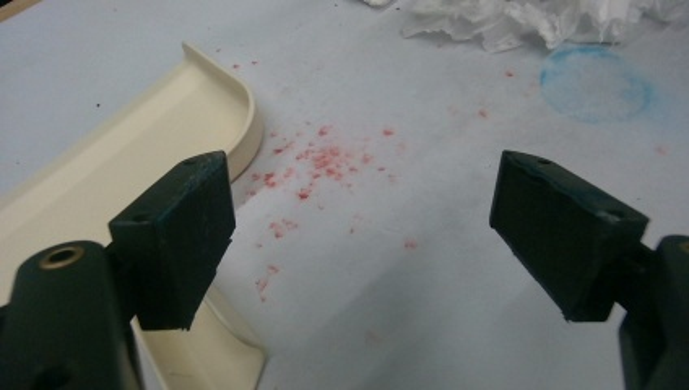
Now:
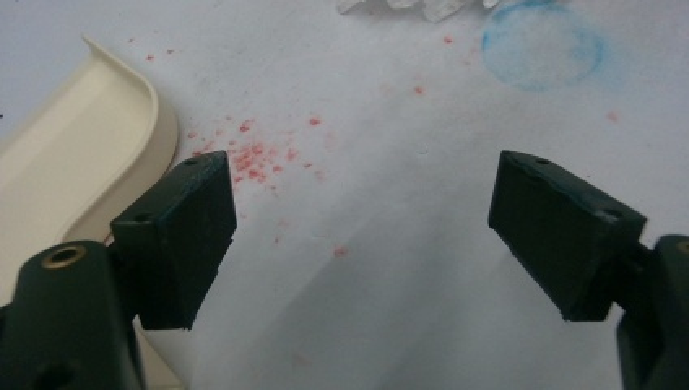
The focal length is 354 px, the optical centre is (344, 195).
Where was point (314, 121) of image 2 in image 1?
[387, 132]
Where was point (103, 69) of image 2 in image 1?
[195, 71]
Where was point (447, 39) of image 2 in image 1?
[509, 73]
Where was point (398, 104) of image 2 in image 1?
[464, 124]
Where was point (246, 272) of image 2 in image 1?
[322, 255]
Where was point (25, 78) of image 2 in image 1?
[120, 75]
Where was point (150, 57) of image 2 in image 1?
[236, 66]
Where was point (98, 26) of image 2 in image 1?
[188, 36]
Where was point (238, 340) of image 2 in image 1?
[314, 314]
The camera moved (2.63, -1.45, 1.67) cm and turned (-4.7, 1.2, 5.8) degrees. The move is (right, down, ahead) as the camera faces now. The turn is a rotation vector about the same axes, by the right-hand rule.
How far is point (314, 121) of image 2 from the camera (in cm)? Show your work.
Same point in image 1: (387, 132)
Lens distortion: small
With the camera's turn undone = (387, 132) rotated by (4.7, -1.2, -5.8) degrees = (372, 98)
Disparity in x = 372 - 314 = 58 px
Pixels from centre = 372 - 344 = 28 px
Depth = (focal length * move right - pixels from centre * move ahead) / disparity = (354 * 2.63 - 28 * 1.67) / 58 = (931.02 - 46.76) / 58 = 884.26 / 58 = 15.2 cm
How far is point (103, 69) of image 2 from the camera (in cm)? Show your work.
Same point in image 1: (195, 71)
Lens distortion: small
With the camera's turn undone = (195, 71) rotated by (4.7, -1.2, -5.8) degrees = (168, 53)
Disparity in x = 168 - 103 = 65 px
Pixels from centre = 168 - 344 = -176 px
Depth = (focal length * move right - pixels from centre * move ahead) / disparity = (354 * 2.63 - (-176) * 1.67) / 65 = (931.02 - (-293.92)) / 65 = 1224.94 / 65 = 18.8 cm
